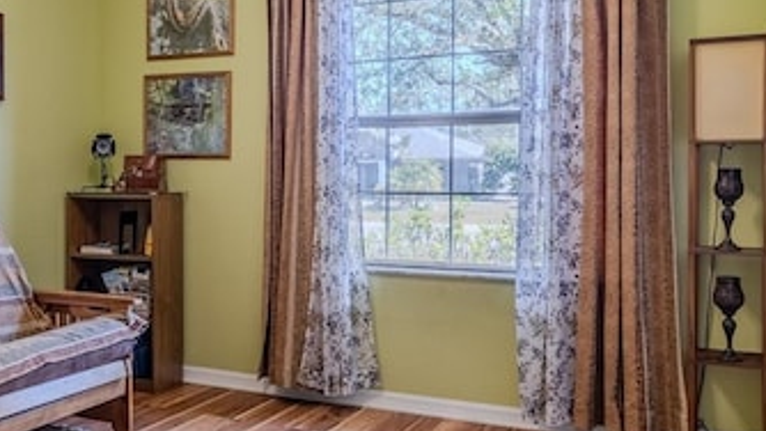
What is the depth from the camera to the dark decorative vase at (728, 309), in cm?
305.7
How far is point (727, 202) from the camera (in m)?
3.047
